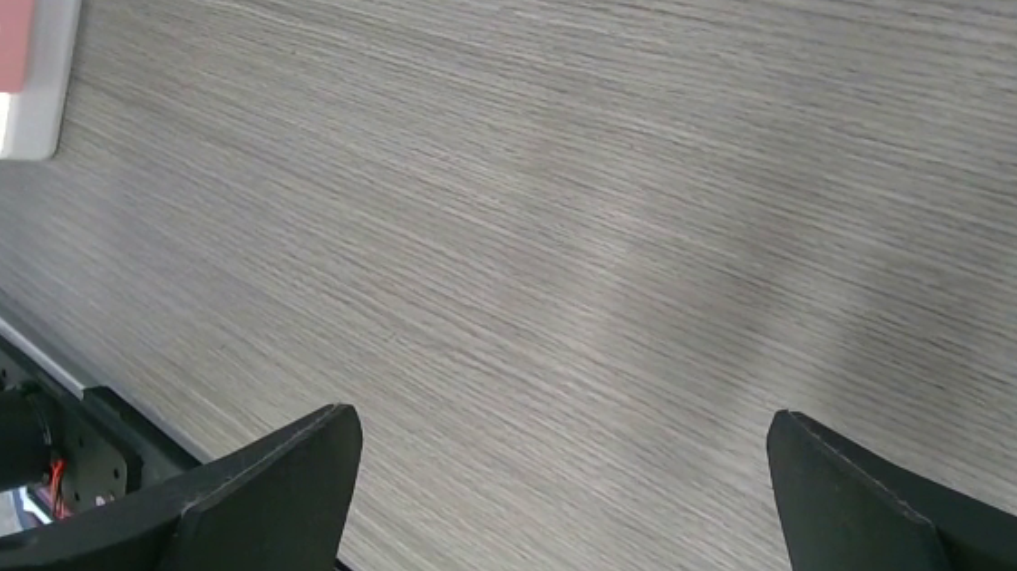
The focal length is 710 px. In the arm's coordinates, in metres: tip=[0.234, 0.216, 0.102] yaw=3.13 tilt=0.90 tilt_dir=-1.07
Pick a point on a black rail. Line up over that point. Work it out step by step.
Black rail: at (149, 441)
Spot straight below the gripper: (712, 368)
Gap right in the image ≈ -0.334 m
Gap up in the image ≈ -0.074 m
Image right, in the arm's axes = (cos(yaw), sin(yaw)) = (cos(3.13), sin(3.13)) = (-1.000, 0.012)
Image up, in the arm's axes = (-sin(yaw), cos(yaw)) = (-0.012, -1.000)
Move = gap right · image right + gap up · image up = -0.334 · (-1.000, 0.012) + (-0.074) · (-0.012, -1.000) = (0.335, 0.070) m
Goal = tip + move = (0.234, 0.216) + (0.335, 0.070) = (0.569, 0.286) m
Distance to move = √(0.335² + 0.070²) = 0.342 m
Lined up already (within 0.02 m)? 0.342 ≥ 0.02, so no
